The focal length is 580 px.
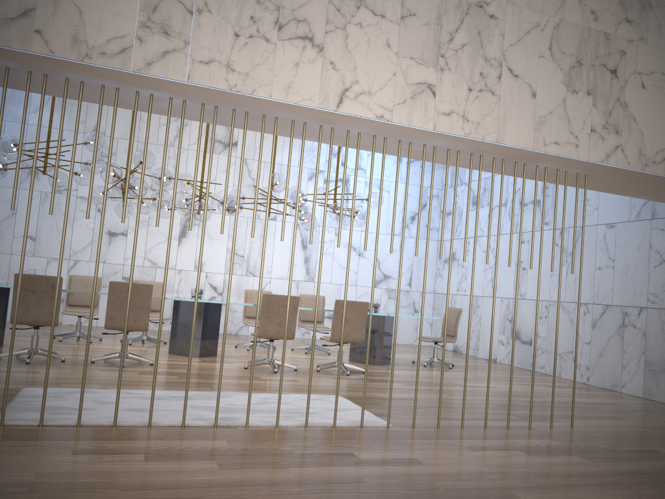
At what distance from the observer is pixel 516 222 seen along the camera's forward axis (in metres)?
11.0

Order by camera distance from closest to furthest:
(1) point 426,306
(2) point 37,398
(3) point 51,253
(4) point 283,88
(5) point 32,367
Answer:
(4) point 283,88
(2) point 37,398
(5) point 32,367
(3) point 51,253
(1) point 426,306

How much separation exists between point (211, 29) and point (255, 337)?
2322 millimetres

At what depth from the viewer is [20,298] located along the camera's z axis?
6514mm

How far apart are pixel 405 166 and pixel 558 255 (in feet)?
15.7

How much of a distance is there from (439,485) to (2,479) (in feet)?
7.90

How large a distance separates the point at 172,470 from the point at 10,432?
128 centimetres

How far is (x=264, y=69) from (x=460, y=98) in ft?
5.52

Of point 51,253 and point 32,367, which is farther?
point 51,253

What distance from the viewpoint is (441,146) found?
207 inches

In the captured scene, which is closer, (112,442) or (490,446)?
(112,442)

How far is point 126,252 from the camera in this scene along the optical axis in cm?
1149

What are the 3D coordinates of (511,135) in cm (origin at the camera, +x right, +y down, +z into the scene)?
(156, -99, 502)

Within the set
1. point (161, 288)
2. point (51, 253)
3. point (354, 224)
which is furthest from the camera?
point (51, 253)

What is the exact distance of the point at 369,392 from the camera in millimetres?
6488

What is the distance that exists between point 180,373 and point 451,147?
394 cm

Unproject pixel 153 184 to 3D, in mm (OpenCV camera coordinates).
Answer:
(-3634, -1313, 11698)

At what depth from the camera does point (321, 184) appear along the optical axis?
12.9 m

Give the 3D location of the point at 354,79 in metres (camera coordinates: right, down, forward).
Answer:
(0.17, -1.34, 4.55)

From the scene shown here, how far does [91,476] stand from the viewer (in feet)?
10.2

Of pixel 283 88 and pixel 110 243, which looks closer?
pixel 283 88

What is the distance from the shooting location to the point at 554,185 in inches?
399

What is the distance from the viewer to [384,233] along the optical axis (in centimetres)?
1336
